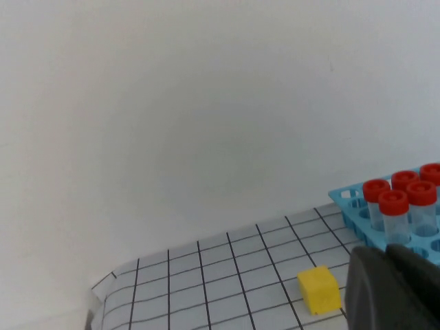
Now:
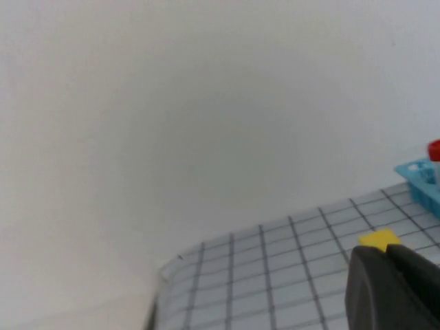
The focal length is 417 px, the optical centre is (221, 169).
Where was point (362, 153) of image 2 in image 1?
[301, 176]
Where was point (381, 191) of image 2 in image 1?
[314, 210]
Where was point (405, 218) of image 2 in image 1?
[339, 246]
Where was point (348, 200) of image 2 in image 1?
[284, 218]
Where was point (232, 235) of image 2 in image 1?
[169, 252]
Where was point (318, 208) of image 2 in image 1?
[256, 225]
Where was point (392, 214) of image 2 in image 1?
[326, 238]
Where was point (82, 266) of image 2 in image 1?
[3, 287]
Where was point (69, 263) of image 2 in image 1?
out of view
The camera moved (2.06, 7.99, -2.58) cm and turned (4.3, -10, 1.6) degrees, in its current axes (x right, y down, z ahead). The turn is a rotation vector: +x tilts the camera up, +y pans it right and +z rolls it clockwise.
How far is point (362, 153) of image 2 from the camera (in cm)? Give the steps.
Same point in image 1: (301, 176)
Lens distortion: small
With the camera's turn undone = (301, 176) rotated by (-4.3, 10, -1.6) degrees = (381, 205)
Shift in y = 205 - 153 = 52 px
Pixels from centre = 205 - 169 = 36 px
Depth = (focal length × move down - pixels from centre × move ahead) / shift = (417 × 7.99 - 36 × (-2.58)) / 52 = (3331.83 - (-92.88)) / 52 = 3424.71 / 52 = 65.9 cm
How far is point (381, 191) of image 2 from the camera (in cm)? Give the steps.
Same point in image 1: (314, 210)
Lens distortion: small
With the camera's turn undone = (314, 210) rotated by (-4.3, 10, -1.6) degrees = (397, 241)
Shift in y = 241 - 191 = 50 px
Pixels from centre = 241 - 169 = 72 px
Depth = (focal length × move down - pixels from centre × move ahead) / shift = (417 × 7.99 - 72 × (-2.58)) / 50 = (3331.83 - (-185.76)) / 50 = 3517.59 / 50 = 70.4 cm
